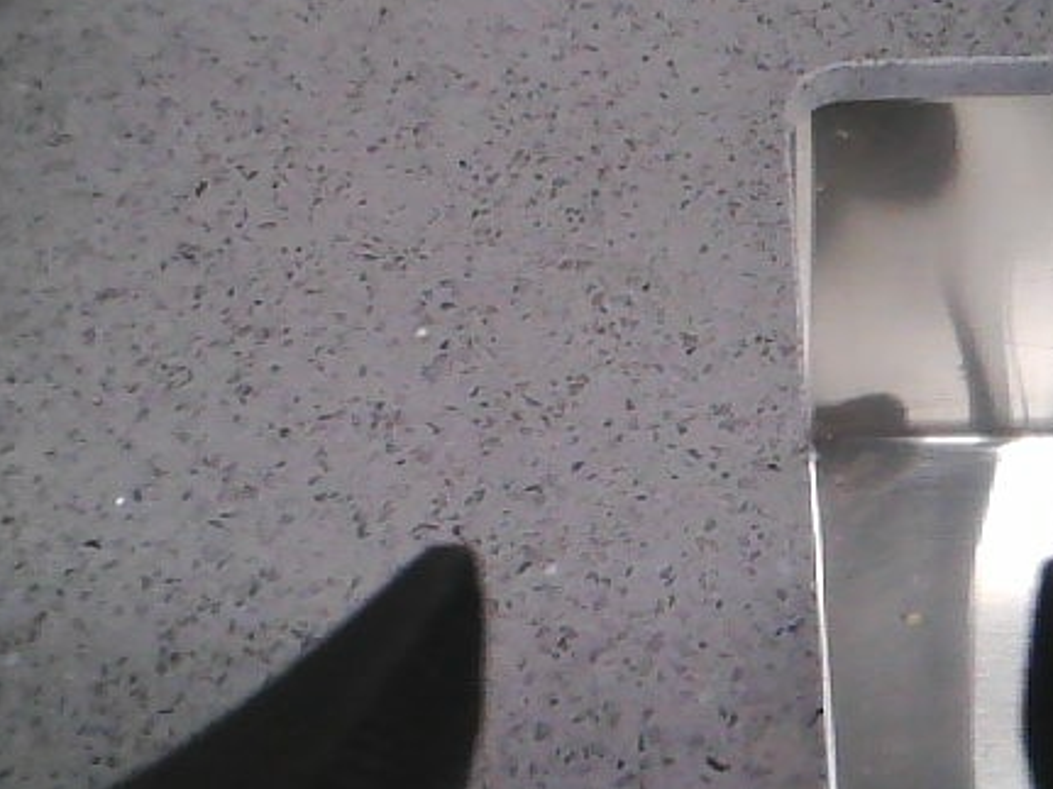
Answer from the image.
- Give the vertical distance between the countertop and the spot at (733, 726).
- 0.0 inches.
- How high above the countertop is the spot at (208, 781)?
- 5.7 inches.
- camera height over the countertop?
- 9.1 inches.
